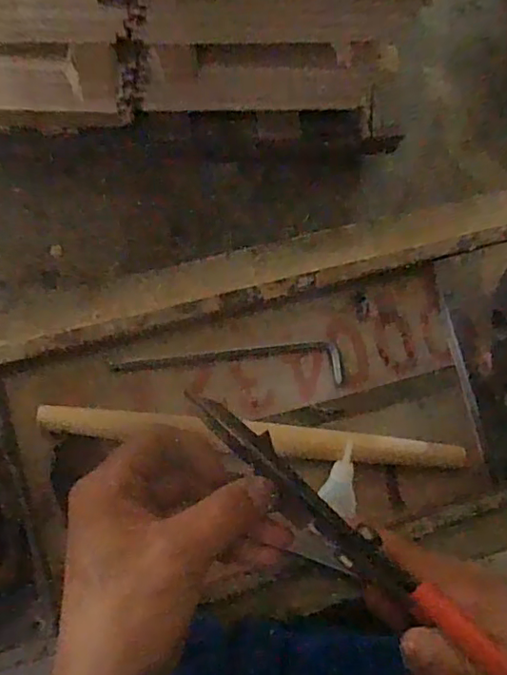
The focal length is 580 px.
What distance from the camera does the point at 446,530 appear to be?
0.460 meters

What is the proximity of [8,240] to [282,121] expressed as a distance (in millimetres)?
642

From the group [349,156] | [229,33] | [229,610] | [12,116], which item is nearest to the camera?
[229,610]

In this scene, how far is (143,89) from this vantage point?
1131 millimetres

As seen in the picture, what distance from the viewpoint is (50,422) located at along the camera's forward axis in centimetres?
42.1

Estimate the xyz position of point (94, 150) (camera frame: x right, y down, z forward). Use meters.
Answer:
(-0.327, -0.382, 1.220)

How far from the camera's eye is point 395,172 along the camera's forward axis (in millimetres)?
1335

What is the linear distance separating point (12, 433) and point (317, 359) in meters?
0.247

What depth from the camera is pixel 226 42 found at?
107.2 centimetres

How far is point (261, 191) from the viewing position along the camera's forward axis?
1318mm

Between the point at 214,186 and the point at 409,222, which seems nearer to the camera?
the point at 409,222

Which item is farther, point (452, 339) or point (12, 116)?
point (12, 116)

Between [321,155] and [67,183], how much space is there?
0.545m

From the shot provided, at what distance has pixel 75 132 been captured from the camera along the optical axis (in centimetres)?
118.3

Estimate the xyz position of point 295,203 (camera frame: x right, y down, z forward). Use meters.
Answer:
(0.094, -0.299, 1.339)

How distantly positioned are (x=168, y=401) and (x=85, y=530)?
9.15 inches

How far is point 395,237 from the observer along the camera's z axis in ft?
1.664

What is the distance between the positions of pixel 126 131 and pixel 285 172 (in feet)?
1.132

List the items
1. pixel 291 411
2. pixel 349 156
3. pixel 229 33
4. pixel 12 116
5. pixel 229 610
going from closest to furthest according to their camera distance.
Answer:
pixel 229 610 → pixel 291 411 → pixel 229 33 → pixel 12 116 → pixel 349 156

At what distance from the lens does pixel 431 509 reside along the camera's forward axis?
18.29 inches

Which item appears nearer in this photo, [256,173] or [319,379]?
[319,379]

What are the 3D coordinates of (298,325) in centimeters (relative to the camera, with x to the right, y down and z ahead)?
(3.7, -0.9, 47.8)

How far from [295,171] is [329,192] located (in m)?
0.091
